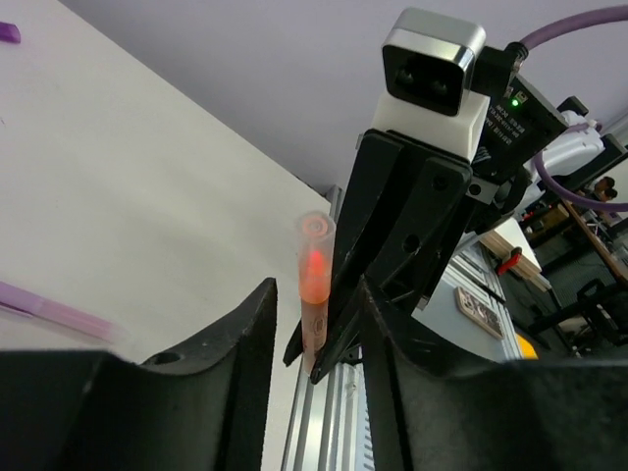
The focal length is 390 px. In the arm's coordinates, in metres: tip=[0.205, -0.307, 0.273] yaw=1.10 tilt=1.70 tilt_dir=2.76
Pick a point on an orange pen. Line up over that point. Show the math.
Orange pen: at (315, 228)
Going straight down, the gripper lands: below the image
Gap right in the image ≈ -0.021 m
Gap up in the image ≈ -0.010 m (measured in the arm's xy plane; from this camera angle, the point appears above the landing spot)
Image right, in the arm's axes = (cos(yaw), sin(yaw)) = (cos(1.10), sin(1.10)) = (0.454, 0.891)
Image up, in the arm's axes = (-sin(yaw), cos(yaw)) = (-0.891, 0.454)
Move = gap right × image right + gap up × image up = -0.021 × (0.454, 0.891) + (-0.010) × (-0.891, 0.454) = (-0.001, -0.023) m
Goal = tip + move = (0.205, -0.307) + (-0.001, -0.023) = (0.204, -0.330) m
Length of the move = √((-0.001)² + (-0.023)²) = 0.023 m
Lined up before moving (within 0.02 m)? 0.023 ≥ 0.02, so no
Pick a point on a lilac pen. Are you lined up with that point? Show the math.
Lilac pen: at (16, 299)
Going straight down, the gripper lands: below the image
Gap right in the image ≈ -0.122 m
Gap up in the image ≈ 0.096 m
Image right, in the arm's axes = (cos(yaw), sin(yaw)) = (cos(1.10), sin(1.10)) = (0.454, 0.891)
Image up, in the arm's axes = (-sin(yaw), cos(yaw)) = (-0.891, 0.454)
Move = gap right × image right + gap up × image up = -0.122 × (0.454, 0.891) + 0.096 × (-0.891, 0.454) = (-0.141, -0.065) m
Goal = tip + move = (0.205, -0.307) + (-0.141, -0.065) = (0.064, -0.372) m
Length of the move = √((-0.141)² + (-0.065)²) = 0.155 m
Lined up (within 0.02 m)? 0.155 ≥ 0.02, so no
